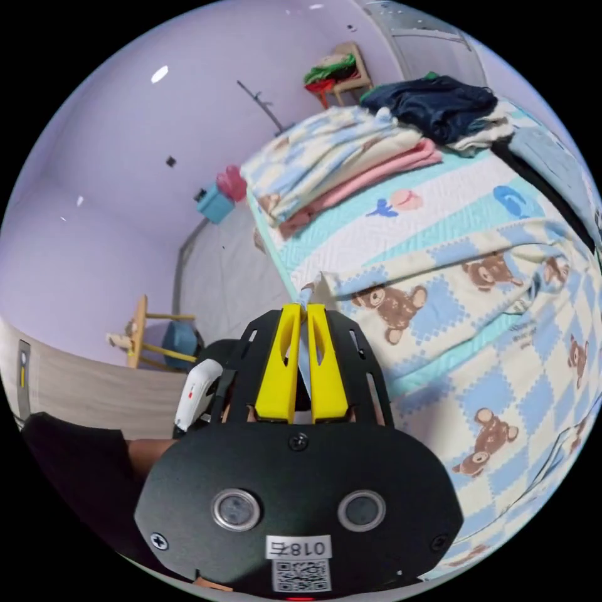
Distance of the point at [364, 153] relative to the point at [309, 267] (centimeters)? It's about 22.6 cm.
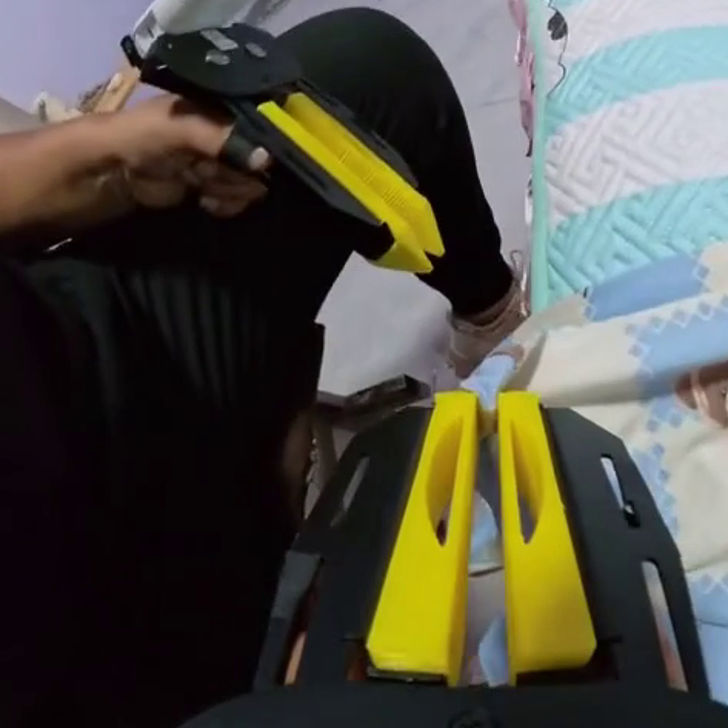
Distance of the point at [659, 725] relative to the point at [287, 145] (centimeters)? It's about 20.3 cm.
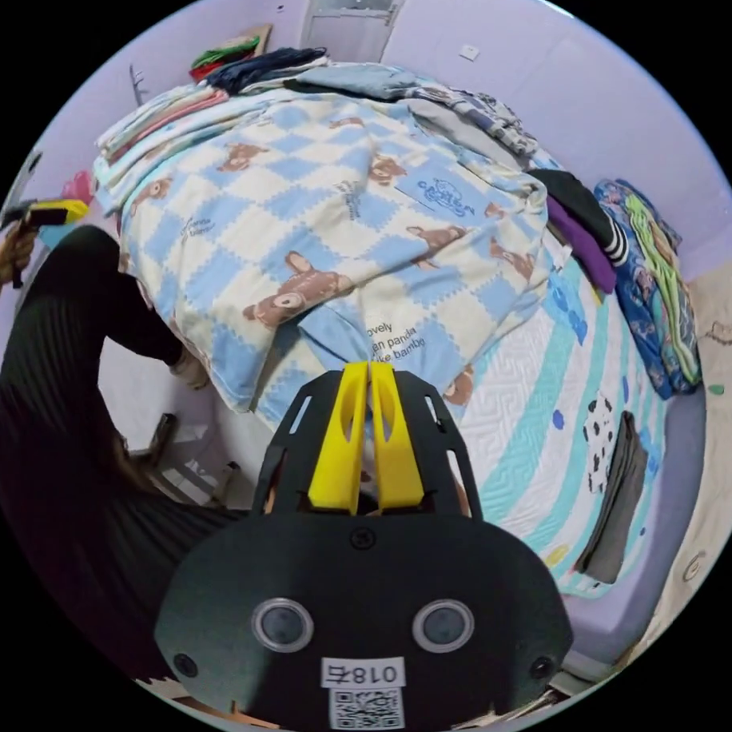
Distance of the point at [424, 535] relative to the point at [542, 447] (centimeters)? It's about 28.3 cm.
